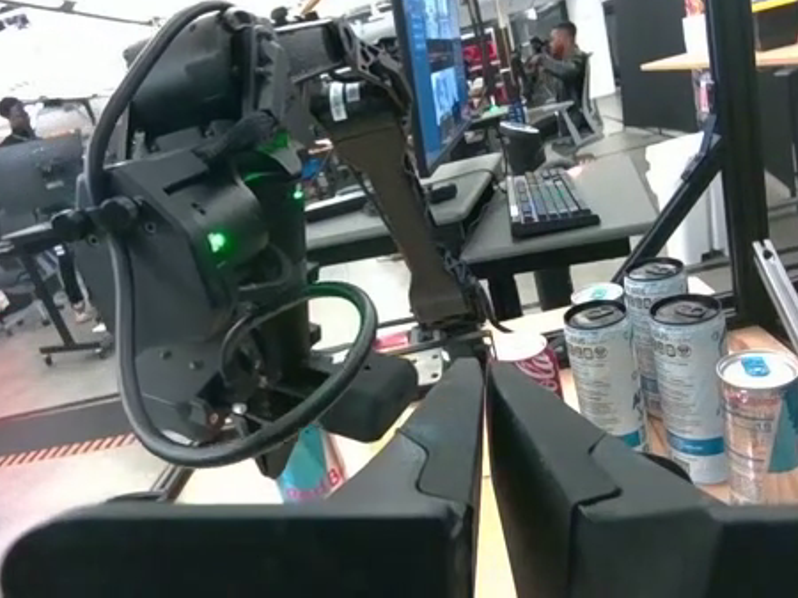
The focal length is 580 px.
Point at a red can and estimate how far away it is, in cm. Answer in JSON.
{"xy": [522, 348], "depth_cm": 53.6}
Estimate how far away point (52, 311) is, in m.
4.191
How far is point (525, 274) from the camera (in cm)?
112.5
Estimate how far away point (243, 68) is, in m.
0.275
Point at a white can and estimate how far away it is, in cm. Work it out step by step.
Location: (596, 323)
Edge pixels: (575, 382), (631, 373)
Size in the image = √((631 - 575)² + (382 - 373)²) = 57 px
Actual size ≈ 4.7 cm
Distance from the camera = focal length × actual size / size in the image = 580 × 4.7 / 57 = 47.8 cm
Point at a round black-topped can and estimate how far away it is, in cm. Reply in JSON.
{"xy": [657, 268], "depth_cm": 54.8}
